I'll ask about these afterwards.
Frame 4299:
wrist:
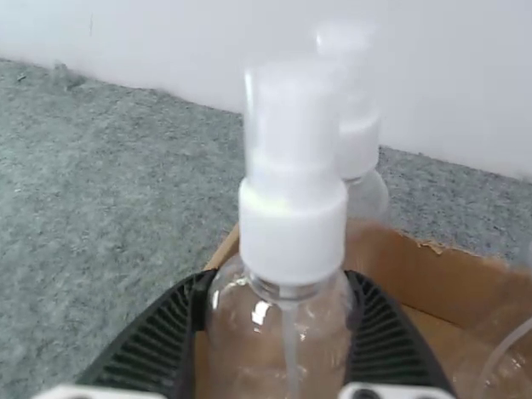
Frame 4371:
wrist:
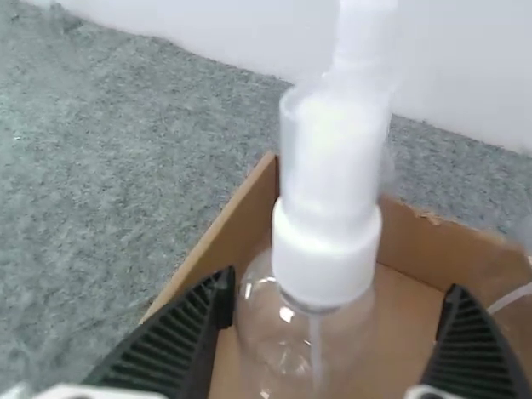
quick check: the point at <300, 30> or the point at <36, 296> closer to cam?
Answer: The point at <36, 296>
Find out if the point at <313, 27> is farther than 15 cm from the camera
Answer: Yes
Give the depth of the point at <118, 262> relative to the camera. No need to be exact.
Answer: 23 cm
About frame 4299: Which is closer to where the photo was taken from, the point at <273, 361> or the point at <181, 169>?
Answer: The point at <273, 361>
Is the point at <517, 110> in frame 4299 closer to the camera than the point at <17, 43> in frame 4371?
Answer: Yes
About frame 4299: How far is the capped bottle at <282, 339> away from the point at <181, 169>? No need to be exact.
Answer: 22 cm
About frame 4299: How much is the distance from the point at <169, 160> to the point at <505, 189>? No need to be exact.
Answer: 25 cm
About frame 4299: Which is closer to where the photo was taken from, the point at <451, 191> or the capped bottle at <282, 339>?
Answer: The capped bottle at <282, 339>
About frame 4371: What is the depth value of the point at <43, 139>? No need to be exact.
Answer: 28 cm
